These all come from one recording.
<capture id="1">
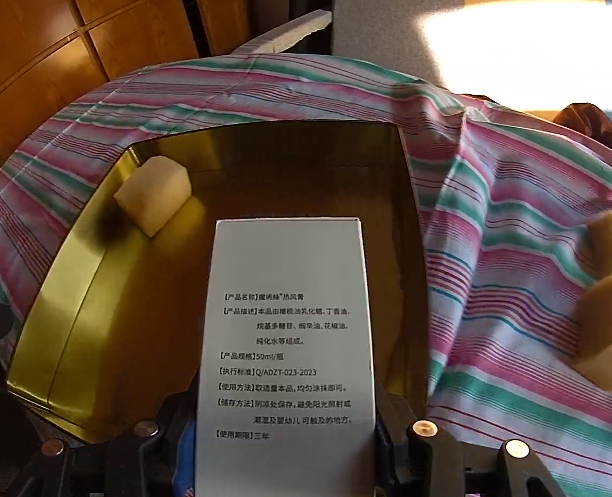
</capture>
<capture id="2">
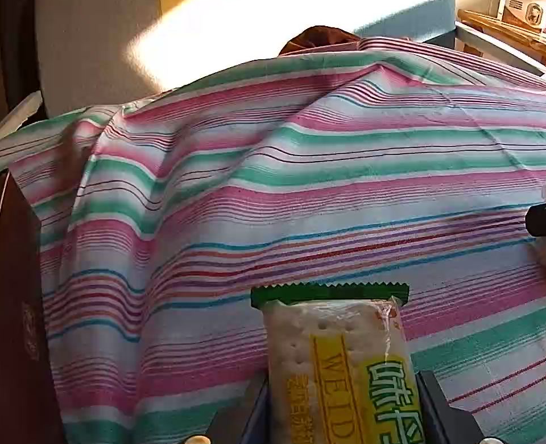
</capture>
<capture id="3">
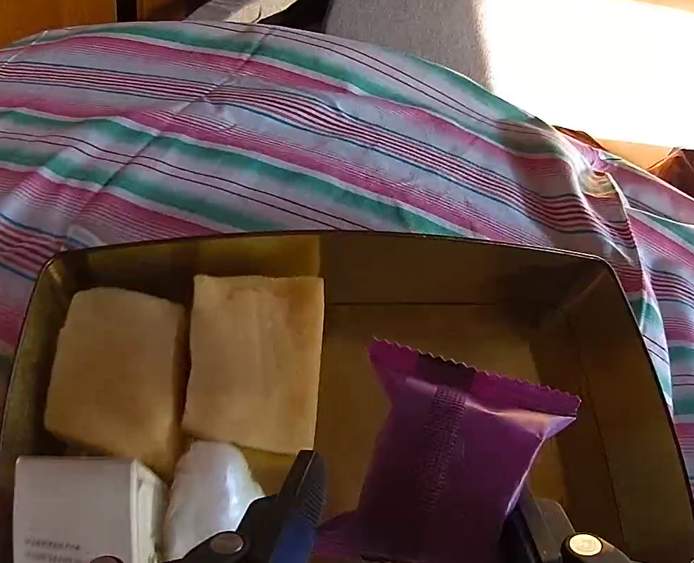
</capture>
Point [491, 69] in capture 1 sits 67.9 cm from the camera.
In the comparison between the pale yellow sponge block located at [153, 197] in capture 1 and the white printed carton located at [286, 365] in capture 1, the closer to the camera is the white printed carton.
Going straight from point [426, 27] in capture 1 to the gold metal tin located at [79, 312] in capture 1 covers 96.7 cm.
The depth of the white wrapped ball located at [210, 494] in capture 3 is 13.0 cm.
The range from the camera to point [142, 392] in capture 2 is 12.5 cm.
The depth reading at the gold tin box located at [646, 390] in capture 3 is 16.3 cm.
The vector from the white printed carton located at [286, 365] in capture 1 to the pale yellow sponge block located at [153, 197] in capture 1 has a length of 24.3 cm.
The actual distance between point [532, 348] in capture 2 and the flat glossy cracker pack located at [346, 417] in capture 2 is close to 10.3 cm.
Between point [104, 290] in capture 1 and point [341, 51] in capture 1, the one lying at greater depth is point [341, 51] in capture 1.
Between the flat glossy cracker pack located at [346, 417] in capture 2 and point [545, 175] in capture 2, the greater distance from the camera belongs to point [545, 175] in capture 2.
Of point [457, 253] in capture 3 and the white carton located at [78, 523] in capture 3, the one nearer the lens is the white carton located at [78, 523] in capture 3.
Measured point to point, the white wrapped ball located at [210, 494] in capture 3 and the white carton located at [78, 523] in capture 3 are 4.9 cm apart.
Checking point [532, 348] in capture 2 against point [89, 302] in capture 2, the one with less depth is point [532, 348] in capture 2.
